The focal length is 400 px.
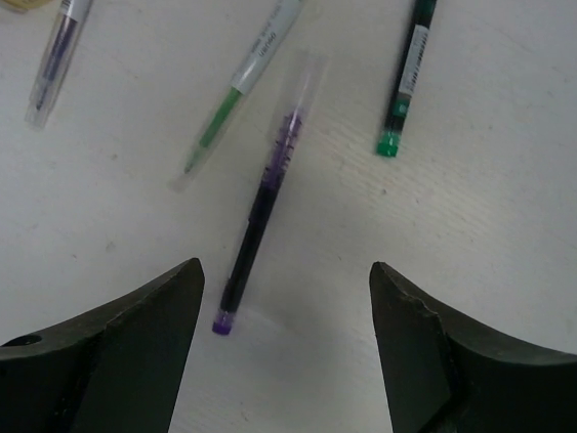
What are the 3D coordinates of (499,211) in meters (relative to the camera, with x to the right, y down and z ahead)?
(0.102, -0.003, 0.190)

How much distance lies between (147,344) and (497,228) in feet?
0.546

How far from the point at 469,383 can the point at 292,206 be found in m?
0.139

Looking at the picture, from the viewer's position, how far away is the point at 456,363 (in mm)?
68

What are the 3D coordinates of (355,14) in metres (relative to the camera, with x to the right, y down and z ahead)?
(0.031, -0.093, 0.185)

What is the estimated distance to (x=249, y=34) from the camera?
189 millimetres

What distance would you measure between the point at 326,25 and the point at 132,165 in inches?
4.46

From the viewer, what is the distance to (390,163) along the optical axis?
0.625ft

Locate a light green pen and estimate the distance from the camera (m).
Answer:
(246,78), 0.190 m

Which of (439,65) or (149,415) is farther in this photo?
(439,65)

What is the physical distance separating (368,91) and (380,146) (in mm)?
27

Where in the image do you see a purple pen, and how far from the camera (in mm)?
(261, 221), 193 mm

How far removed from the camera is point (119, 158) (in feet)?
0.647

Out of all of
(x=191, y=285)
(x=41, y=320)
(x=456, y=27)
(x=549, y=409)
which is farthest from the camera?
(x=41, y=320)

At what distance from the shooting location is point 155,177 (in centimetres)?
19.7

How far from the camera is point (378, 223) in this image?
0.193 metres

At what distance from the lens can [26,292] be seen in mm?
206

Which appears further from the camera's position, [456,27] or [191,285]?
[456,27]

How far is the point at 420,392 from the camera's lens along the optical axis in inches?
3.41
